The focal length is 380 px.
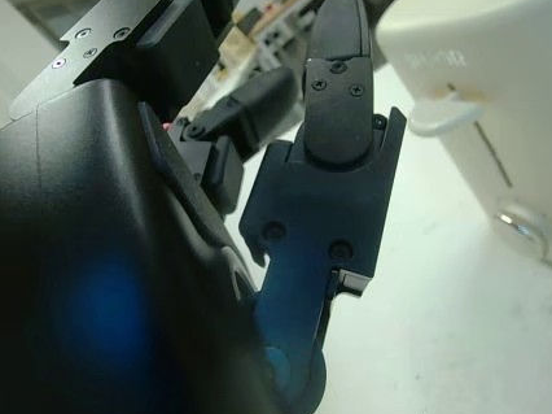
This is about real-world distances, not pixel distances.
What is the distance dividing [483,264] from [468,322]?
1.74 inches

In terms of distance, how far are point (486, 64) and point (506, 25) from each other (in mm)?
20

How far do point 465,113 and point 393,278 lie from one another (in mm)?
171

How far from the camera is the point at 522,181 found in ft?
0.645

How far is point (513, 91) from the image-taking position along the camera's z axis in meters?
0.157

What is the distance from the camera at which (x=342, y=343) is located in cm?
30.6

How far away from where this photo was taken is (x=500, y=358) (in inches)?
9.04

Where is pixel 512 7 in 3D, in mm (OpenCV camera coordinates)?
(83, -70, 133)

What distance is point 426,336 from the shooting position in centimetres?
26.6

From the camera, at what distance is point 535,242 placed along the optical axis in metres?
0.215

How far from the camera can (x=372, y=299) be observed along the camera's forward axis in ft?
1.034

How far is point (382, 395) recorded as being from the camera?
0.849ft

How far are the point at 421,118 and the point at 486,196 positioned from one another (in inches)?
3.18

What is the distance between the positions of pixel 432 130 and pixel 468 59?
0.114 feet

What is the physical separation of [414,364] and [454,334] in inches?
1.26

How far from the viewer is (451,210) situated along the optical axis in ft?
1.058

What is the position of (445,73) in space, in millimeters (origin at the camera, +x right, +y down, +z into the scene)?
(79, -63, 180)

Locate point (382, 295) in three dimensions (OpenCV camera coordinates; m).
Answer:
(0.083, 0.069, 0.310)

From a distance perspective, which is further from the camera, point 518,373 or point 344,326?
point 344,326
